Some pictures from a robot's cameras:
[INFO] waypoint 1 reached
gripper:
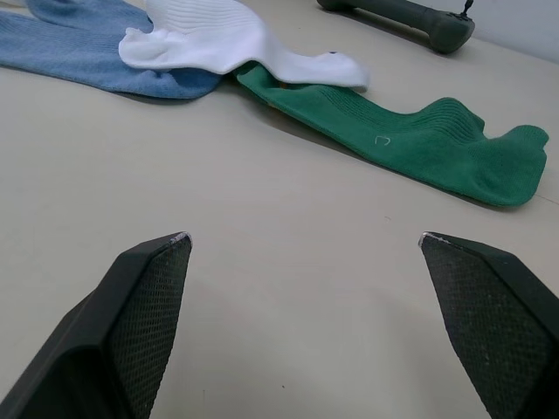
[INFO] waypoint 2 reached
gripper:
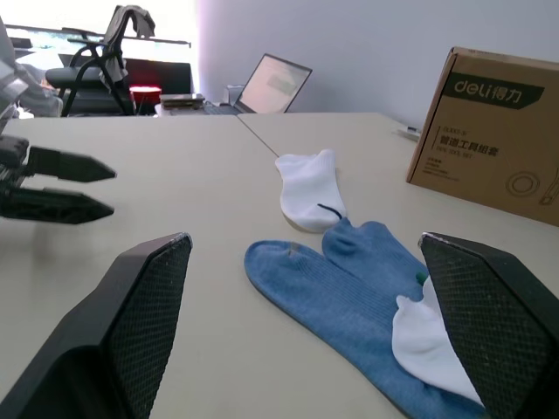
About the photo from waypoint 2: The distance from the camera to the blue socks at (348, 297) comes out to 29cm.
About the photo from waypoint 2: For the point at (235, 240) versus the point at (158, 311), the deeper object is the point at (235, 240).
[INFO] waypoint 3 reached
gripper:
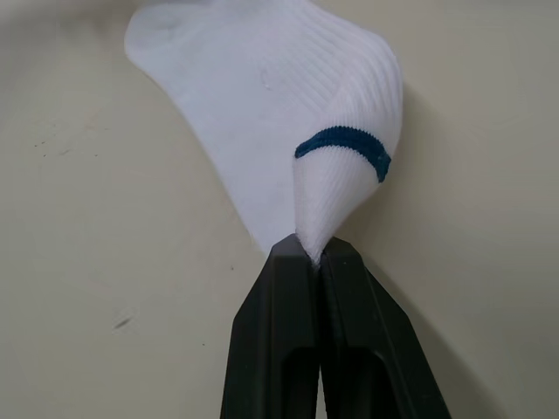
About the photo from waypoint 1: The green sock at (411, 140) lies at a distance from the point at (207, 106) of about 14cm.
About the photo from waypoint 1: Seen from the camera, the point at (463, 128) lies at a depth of 23cm.
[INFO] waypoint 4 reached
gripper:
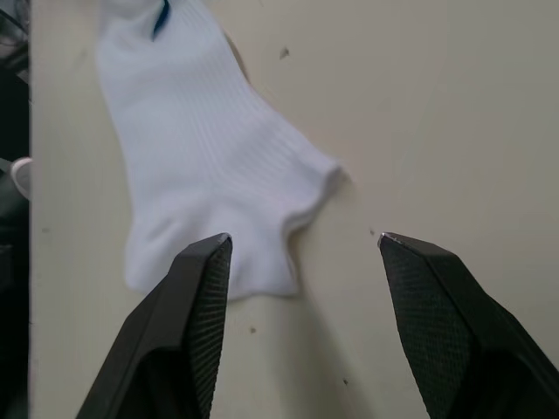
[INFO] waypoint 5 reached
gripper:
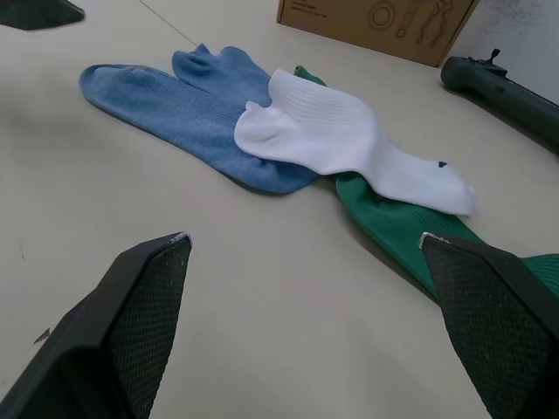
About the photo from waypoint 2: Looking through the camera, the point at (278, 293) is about 28cm away.
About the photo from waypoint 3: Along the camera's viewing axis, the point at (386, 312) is 6cm out.
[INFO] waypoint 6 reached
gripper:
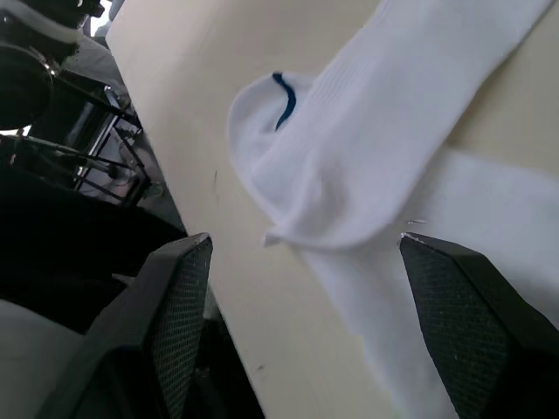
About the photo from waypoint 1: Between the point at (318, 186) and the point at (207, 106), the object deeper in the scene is the point at (207, 106).
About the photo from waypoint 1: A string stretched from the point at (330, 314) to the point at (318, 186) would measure 8cm.
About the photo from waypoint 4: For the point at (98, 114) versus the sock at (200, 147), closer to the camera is the sock at (200, 147).
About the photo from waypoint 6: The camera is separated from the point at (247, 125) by 23cm.
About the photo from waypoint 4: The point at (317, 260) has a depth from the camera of 13cm.
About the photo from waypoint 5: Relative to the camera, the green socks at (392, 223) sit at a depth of 21cm.
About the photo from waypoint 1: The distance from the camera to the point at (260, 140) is 21cm.
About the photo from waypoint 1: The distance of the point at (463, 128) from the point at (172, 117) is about 19cm.
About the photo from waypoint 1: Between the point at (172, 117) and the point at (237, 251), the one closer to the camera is the point at (237, 251).
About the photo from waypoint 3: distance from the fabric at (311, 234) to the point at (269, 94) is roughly 8cm
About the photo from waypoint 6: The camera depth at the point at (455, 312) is 7cm.
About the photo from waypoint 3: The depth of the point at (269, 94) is 14cm.
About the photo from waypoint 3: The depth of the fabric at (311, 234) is 8cm.
